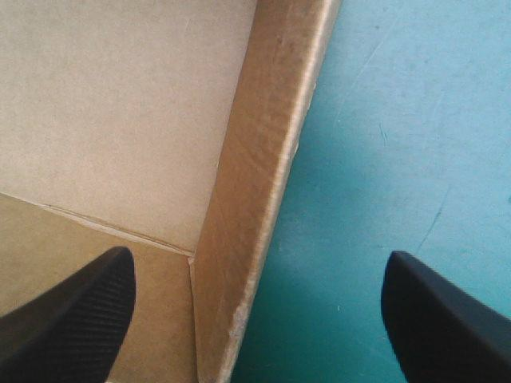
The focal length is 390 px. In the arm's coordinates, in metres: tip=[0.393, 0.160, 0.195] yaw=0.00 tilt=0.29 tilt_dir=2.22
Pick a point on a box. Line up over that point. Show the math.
Box: at (152, 115)
Where the gripper would land: (261, 269)
Error right in the picture ≈ -0.083 m
Error up in the picture ≈ 0.050 m
Picture right, in the arm's axes = (cos(yaw), sin(yaw)) = (cos(0.00), sin(0.00)) = (1.000, 0.000)
Picture up, in the arm's axes = (-sin(yaw), cos(yaw)) = (0.000, 1.000)
Move = error right · picture right + error up · picture up = -0.083 · (1.000, 0.000) + 0.050 · (0.000, 1.000) = (-0.083, 0.050) m
Goal = tip + move = (0.393, 0.160) + (-0.083, 0.050) = (0.310, 0.210) m
Distance to move = √((-0.083)² + 0.050²) = 0.097 m
Lined up before moving (within 0.02 m)? 0.097 ≥ 0.02, so no
